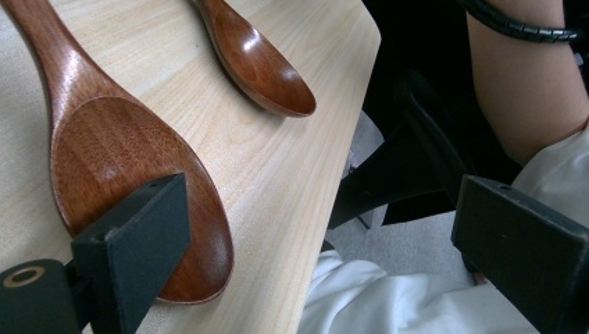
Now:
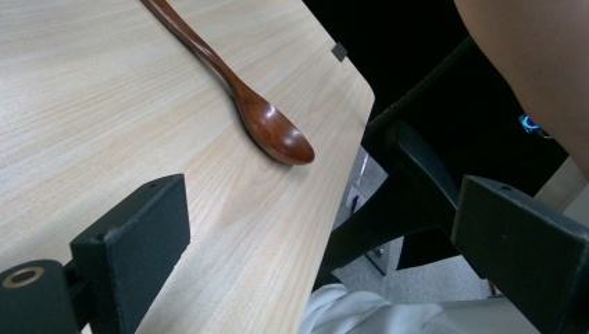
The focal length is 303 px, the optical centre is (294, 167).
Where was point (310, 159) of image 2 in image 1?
[310, 109]
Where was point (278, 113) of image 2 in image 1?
[266, 43]
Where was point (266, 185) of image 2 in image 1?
[248, 145]
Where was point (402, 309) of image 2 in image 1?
[401, 283]
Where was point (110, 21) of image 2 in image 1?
out of view
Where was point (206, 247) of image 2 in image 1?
hidden
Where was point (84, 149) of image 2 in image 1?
out of view
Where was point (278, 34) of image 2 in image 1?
out of view
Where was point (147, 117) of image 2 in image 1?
hidden
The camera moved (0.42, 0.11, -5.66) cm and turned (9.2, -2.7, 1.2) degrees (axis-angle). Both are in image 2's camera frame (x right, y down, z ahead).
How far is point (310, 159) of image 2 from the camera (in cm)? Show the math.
Match in image 1: (310, 109)
Lens distortion: small
Without the rotation = (310, 109) rotated by (-9.2, 2.7, -1.2) degrees = (323, 158)
Shift in x = 323 − 310 = 13 px
Pixels from centre = 323 − 294 = 29 px
Depth = (focal length × move right − pixels from centre × move ahead) / shift = (303 × 0.42 − 29 × (-5.66)) / 13 = (127.26 − (-164.14)) / 13 = 291.4 / 13 = 22.4 cm
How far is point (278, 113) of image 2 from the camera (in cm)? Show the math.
Match in image 1: (266, 43)
Lens distortion: small
Without the rotation = (266, 43) rotated by (-9.2, 2.7, -1.2) degrees = (279, 97)
Shift in y = 97 − 113 = -16 px
Pixels from centre = 97 − 167 = -70 px
Depth = (focal length × move down − pixels from centre × move ahead) / shift = (303 × 0.11 − (-70) × (-5.66)) / (-16) = (33.33 − 396.2) / (-16) = -362.87 / (-16) = 22.7 cm
